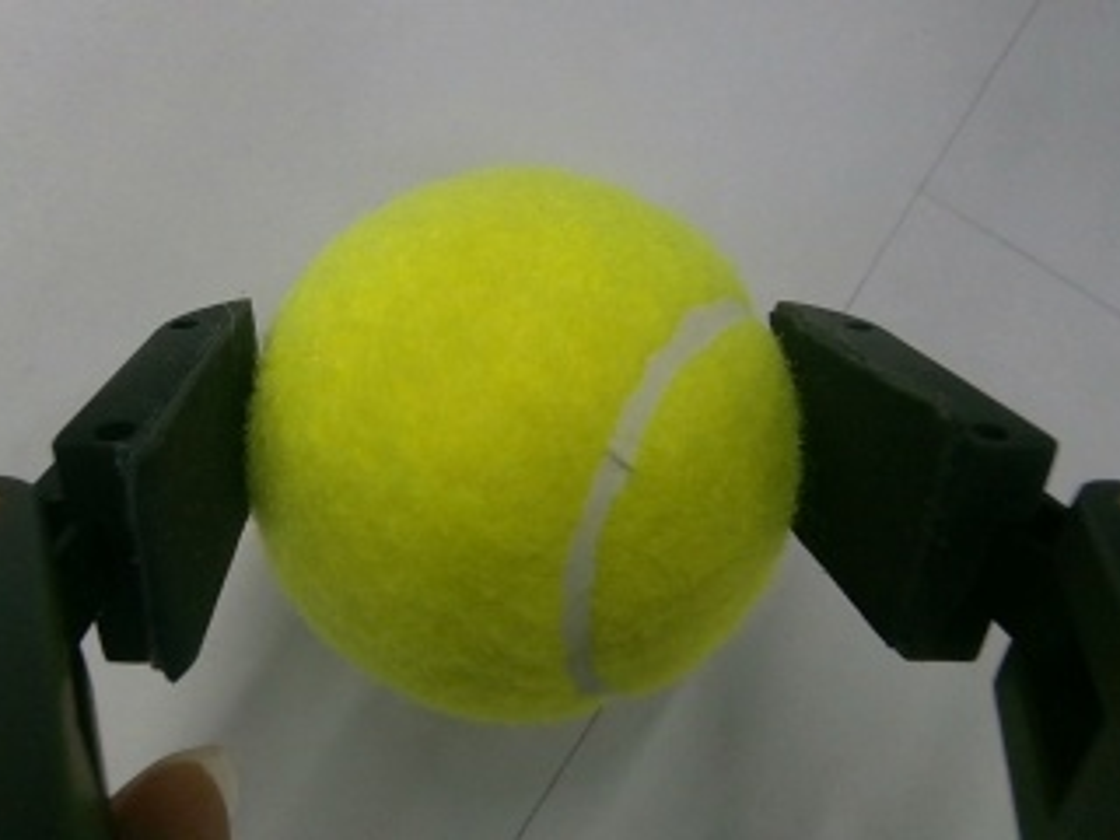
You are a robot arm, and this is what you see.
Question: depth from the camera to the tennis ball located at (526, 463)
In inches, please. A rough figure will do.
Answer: It's roughly 3 inches from the lens.

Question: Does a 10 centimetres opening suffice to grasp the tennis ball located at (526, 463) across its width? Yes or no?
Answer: yes

